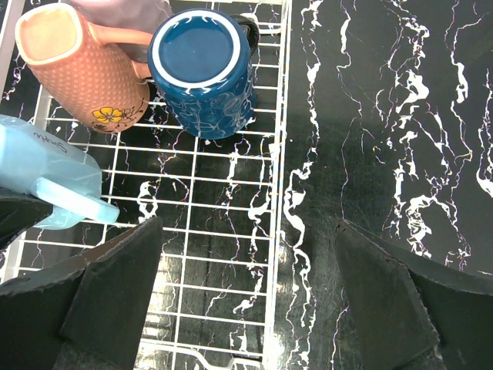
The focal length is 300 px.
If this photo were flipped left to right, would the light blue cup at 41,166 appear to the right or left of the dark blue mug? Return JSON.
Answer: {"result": "right"}
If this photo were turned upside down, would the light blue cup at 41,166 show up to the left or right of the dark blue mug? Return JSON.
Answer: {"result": "right"}
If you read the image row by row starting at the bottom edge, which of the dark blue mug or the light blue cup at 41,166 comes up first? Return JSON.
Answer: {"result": "the light blue cup"}
